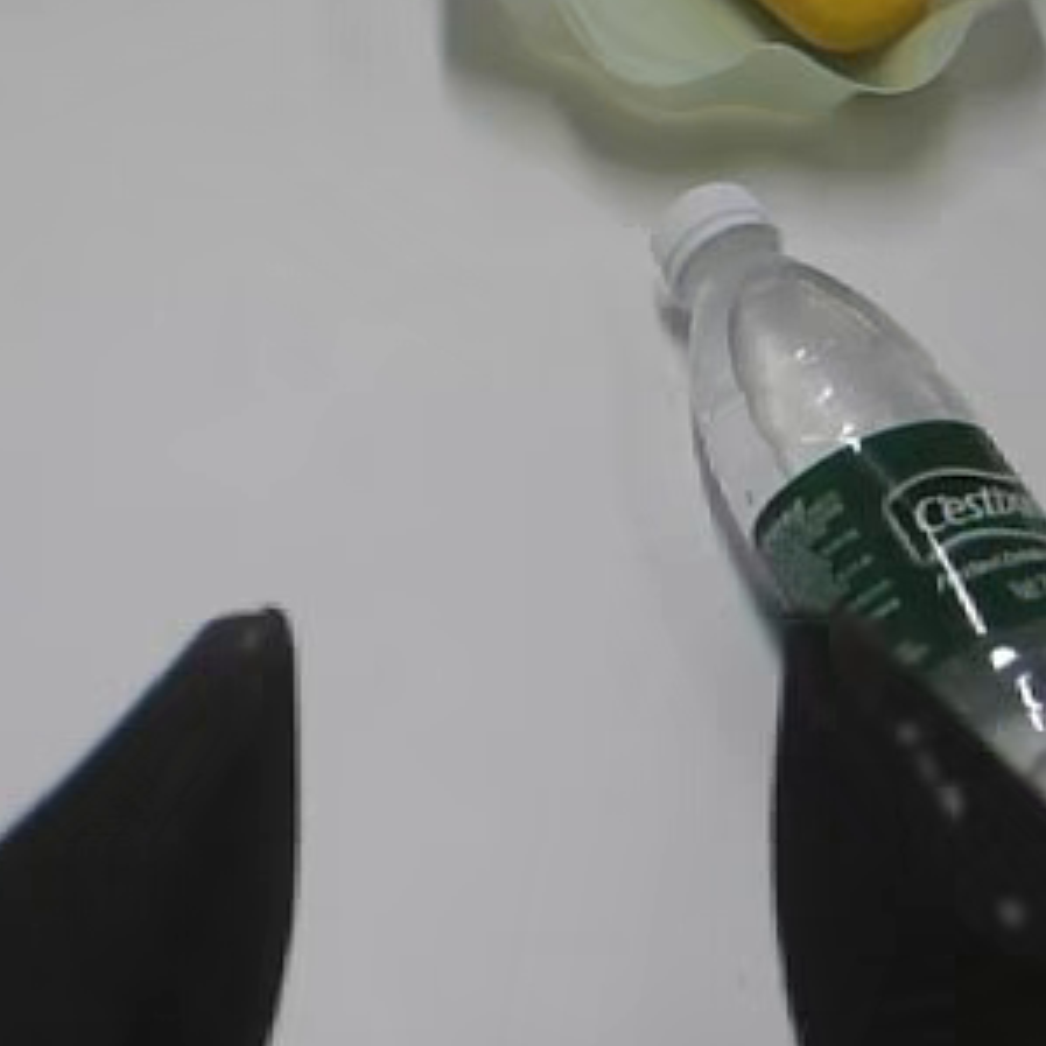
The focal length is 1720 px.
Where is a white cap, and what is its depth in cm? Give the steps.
Position in the image: (715, 208)
Edge pixels: (656, 257), (750, 195)
Apparent size = √((750 - 656)² + (257 - 195)²) = 113 px
Physical size ≈ 2.9 cm
Depth = focal length · physical size / apparent size = 1720 · 2.9 / 113 = 44.1 cm
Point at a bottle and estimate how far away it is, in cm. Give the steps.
Position in the image: (862, 477)
Edge pixels: (780, 593), (991, 444)
Apparent size = √((991 - 780)² + (593 - 444)²) = 258 px
Physical size ≈ 5.8 cm
Depth = focal length · physical size / apparent size = 1720 · 5.8 / 258 = 38.7 cm
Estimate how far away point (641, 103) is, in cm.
50.7
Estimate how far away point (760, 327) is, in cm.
41.5
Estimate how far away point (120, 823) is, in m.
0.09
